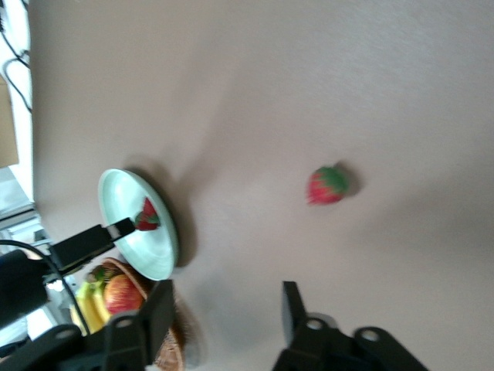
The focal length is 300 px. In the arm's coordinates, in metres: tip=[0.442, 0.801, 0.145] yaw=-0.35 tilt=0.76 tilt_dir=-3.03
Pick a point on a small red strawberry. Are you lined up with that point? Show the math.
Small red strawberry: pixel (328, 185)
Where the gripper would land if lowered straight down: (345, 198)
Gap right in the picture ≈ -0.011 m
Gap up in the picture ≈ 0.016 m
Picture right, in the arm's axes = (cos(yaw), sin(yaw)) = (cos(-0.35), sin(-0.35)) = (0.939, -0.343)
Picture up, in the arm's axes = (-sin(yaw), cos(yaw)) = (0.343, 0.939)
Move = gap right × picture right + gap up × picture up = -0.011 × (0.939, -0.343) + 0.016 × (0.343, 0.939) = (-0.005, 0.019) m
New position = tip + move = (0.442, 0.801) + (-0.005, 0.019) = (0.437, 0.820) m
Length of the move = √((-0.005)² + 0.019²) = 0.01965 m
Lined up (within 0.02 m)? 0.01965 < 0.02, so yes
